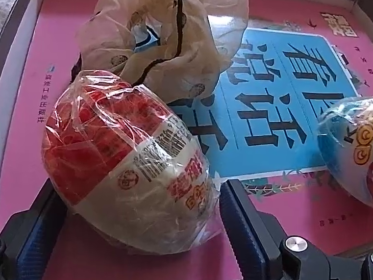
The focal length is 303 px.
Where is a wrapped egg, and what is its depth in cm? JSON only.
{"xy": [126, 162], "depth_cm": 8.6}
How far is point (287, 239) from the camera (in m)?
0.07
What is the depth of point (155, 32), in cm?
14.9
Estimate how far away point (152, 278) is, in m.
0.11
